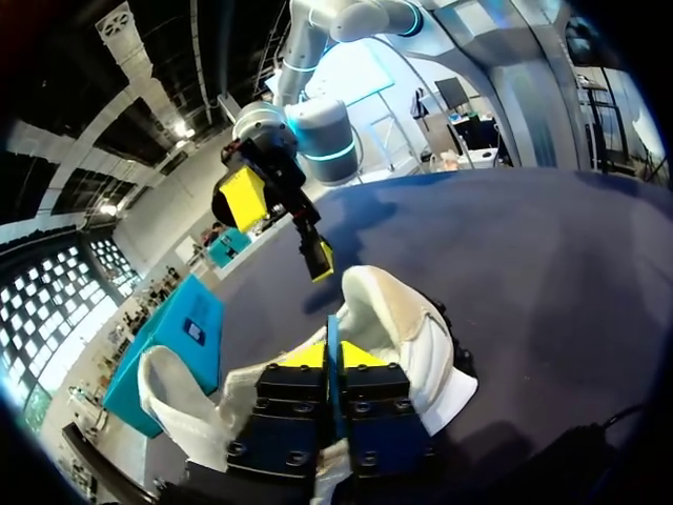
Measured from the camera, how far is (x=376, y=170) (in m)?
3.441

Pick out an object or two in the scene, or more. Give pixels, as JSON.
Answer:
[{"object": "insole", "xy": [332, 338]}]

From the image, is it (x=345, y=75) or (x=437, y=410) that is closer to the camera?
(x=437, y=410)

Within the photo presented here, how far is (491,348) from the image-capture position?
0.136m

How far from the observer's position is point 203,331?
392mm

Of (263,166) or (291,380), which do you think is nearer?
(291,380)

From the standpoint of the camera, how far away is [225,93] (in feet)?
15.019

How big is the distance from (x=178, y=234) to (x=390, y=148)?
6503mm

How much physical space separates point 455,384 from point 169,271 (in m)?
7.749

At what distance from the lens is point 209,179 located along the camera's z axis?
5.902m

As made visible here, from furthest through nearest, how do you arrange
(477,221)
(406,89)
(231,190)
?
1. (406,89)
2. (477,221)
3. (231,190)

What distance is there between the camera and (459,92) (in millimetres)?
1701

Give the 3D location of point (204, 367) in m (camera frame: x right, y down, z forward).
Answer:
(-0.224, 0.189, 0.303)

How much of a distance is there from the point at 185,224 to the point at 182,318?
7.142 meters

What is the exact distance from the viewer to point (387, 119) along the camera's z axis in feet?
9.180

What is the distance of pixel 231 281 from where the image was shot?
0.768 metres

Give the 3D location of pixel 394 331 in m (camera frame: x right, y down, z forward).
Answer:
(0.027, 0.033, 0.094)

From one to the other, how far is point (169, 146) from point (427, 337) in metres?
8.185
